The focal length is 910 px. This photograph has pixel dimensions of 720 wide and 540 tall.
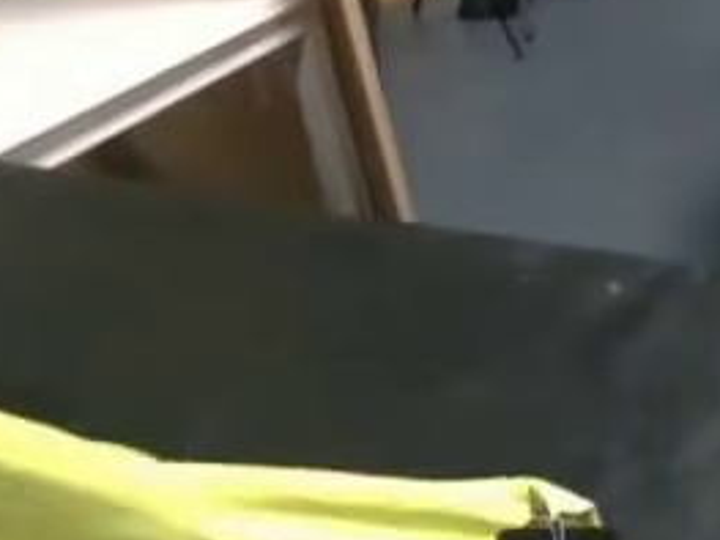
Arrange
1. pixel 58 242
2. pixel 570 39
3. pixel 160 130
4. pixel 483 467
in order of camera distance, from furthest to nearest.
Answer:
pixel 570 39, pixel 160 130, pixel 58 242, pixel 483 467

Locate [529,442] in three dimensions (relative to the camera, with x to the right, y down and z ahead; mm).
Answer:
(71, 72, 367)

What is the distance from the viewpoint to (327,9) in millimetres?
1224

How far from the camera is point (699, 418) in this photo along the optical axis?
35.4 cm

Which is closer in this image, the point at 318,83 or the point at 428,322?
the point at 428,322

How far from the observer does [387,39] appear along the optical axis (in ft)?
11.995

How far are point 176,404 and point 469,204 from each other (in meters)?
1.943

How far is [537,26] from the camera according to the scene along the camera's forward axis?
3.454m

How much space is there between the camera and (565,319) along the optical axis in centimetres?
43.5

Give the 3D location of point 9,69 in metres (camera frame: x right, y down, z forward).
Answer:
(-0.379, -0.218, 1.083)

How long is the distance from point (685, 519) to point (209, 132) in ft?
4.670

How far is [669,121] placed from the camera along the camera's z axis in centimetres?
250.6

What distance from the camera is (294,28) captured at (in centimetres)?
120.7

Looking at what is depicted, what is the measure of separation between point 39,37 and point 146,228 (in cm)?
66.0

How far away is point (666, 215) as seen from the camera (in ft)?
6.788

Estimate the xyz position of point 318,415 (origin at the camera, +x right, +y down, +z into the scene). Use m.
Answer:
(-0.017, 0.066, 0.416)

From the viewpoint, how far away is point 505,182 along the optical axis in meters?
2.406

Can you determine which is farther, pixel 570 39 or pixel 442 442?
pixel 570 39

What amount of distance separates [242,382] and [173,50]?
68.6cm

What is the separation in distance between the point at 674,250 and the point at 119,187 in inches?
59.76

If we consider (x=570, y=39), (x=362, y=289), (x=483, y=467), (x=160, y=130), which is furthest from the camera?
(x=570, y=39)

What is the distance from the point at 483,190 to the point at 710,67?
0.984m

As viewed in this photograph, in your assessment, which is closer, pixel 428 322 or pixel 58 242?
pixel 428 322
